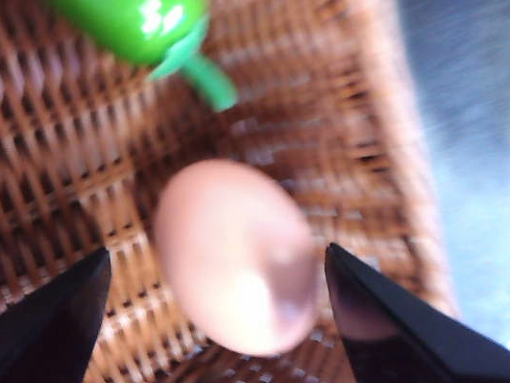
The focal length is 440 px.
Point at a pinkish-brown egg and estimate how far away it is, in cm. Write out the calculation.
Pixel: (241, 265)
Edges: (207, 161), (269, 354)
Size in the image = sqrt((269 - 207)^2 + (354 - 161)^2) = 203 px
True size ≈ 5.7 cm
Distance = focal length * true size / size in the image = 440 * 5.7 / 203 = 12.4 cm
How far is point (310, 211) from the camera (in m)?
0.140
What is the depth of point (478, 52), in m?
0.228
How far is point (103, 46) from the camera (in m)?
0.112
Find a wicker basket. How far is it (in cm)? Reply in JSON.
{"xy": [51, 146], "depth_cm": 12.9}
